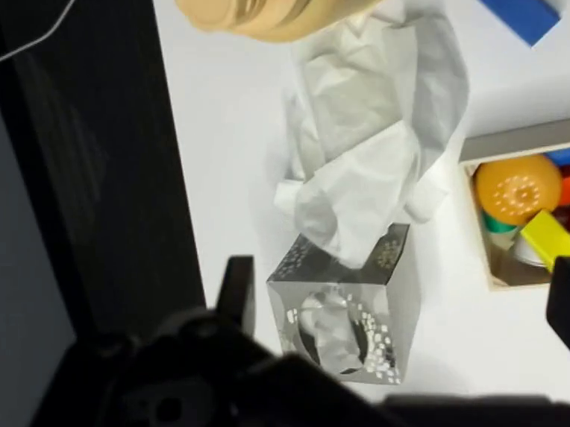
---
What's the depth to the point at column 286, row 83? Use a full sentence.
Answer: The range from the camera to the point at column 286, row 83 is 21.7 inches.
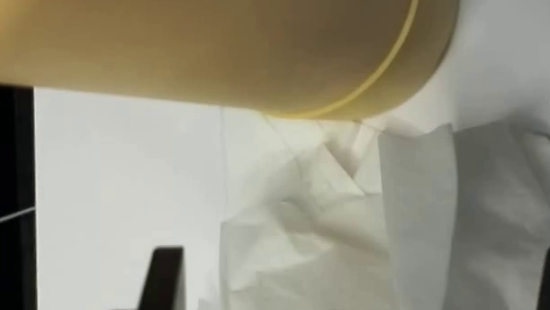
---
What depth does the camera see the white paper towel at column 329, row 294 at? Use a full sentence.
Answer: The white paper towel at column 329, row 294 is at a depth of 9.5 inches.
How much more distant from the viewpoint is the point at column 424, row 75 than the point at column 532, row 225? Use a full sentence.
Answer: Along the viewing axis, the point at column 424, row 75 lies beyond the point at column 532, row 225 by 1.5 inches.
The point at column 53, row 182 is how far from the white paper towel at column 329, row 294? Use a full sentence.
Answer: From the white paper towel at column 329, row 294 to the point at column 53, row 182 it is 8.4 inches.
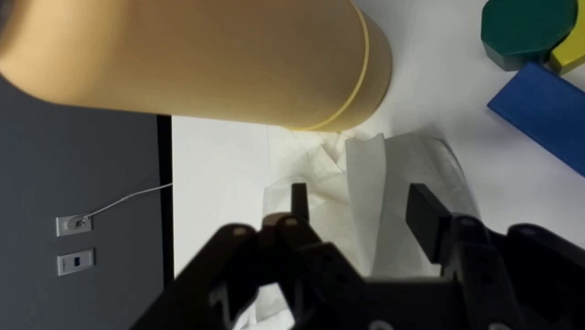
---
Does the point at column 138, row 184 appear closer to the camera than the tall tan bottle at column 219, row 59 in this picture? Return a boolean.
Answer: False
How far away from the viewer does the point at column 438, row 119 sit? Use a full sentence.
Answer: The distance from the camera to the point at column 438, row 119 is 8.8 inches.
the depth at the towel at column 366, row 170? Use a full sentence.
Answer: From the lens, the towel at column 366, row 170 is about 6.9 inches away.
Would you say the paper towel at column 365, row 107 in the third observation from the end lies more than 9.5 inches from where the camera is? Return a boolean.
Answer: True
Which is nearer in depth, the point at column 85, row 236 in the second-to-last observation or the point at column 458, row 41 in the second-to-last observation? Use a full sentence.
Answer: Of the point at column 85, row 236 in the second-to-last observation and the point at column 458, row 41 in the second-to-last observation, the one in front from the camera's view is the point at column 458, row 41 in the second-to-last observation.
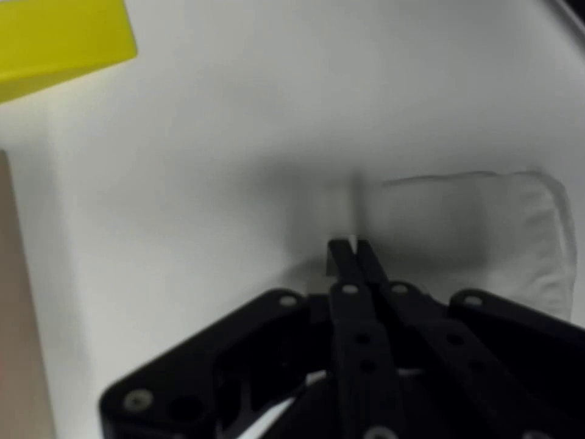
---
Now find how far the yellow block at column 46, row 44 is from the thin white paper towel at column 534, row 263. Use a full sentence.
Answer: A straight line from the thin white paper towel at column 534, row 263 to the yellow block at column 46, row 44 would be 7.9 inches long.
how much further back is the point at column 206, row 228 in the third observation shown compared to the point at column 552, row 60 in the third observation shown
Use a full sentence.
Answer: Seen from the camera, the point at column 206, row 228 in the third observation shown lies further off than the point at column 552, row 60 in the third observation shown by about 7.2 inches.
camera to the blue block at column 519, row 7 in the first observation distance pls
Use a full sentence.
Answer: The z-distance from the camera to the blue block at column 519, row 7 in the first observation is 17.0 inches.
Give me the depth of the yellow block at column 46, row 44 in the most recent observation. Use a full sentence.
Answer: The estimated depth of the yellow block at column 46, row 44 in the most recent observation from the camera is 6.4 inches.
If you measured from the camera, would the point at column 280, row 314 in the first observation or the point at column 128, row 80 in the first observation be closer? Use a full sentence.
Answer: Comparing the point at column 280, row 314 in the first observation and the point at column 128, row 80 in the first observation, the smaller distance from the camera belongs to the point at column 280, row 314 in the first observation.
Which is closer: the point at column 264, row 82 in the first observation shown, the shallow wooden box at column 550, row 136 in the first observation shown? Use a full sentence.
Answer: Comparing the point at column 264, row 82 in the first observation shown and the shallow wooden box at column 550, row 136 in the first observation shown, the smaller distance from the camera belongs to the shallow wooden box at column 550, row 136 in the first observation shown.
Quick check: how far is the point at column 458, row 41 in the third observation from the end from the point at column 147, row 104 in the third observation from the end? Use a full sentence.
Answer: The estimated distance from the point at column 147, row 104 in the third observation from the end to the point at column 458, row 41 in the third observation from the end is 6.4 inches.
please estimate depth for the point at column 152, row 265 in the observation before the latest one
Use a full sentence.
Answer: From where the picture was taken, the point at column 152, row 265 in the observation before the latest one is about 57.9 inches away.
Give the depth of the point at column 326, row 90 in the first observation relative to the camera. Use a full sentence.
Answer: The point at column 326, row 90 in the first observation is at a depth of 19.2 inches.
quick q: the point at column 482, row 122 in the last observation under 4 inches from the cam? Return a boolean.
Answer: False
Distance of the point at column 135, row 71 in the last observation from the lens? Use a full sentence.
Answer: From the lens, the point at column 135, row 71 in the last observation is about 6.9 inches away.
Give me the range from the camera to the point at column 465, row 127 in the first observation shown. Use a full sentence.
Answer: The point at column 465, row 127 in the first observation shown has a depth from the camera of 20.2 inches.
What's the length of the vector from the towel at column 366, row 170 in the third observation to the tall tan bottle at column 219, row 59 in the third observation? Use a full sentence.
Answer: The distance of the towel at column 366, row 170 in the third observation from the tall tan bottle at column 219, row 59 in the third observation is about 3.7 inches.
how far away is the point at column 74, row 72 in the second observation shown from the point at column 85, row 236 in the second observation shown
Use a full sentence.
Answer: Going straight from the point at column 85, row 236 in the second observation shown to the point at column 74, row 72 in the second observation shown covers 9.7 inches.
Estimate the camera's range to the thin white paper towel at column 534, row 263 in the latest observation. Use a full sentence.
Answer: The thin white paper towel at column 534, row 263 in the latest observation has a depth from the camera of 6.8 inches.
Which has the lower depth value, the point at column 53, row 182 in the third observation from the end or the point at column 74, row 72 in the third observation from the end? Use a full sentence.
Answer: For the point at column 53, row 182 in the third observation from the end versus the point at column 74, row 72 in the third observation from the end, closer to the camera is the point at column 74, row 72 in the third observation from the end.
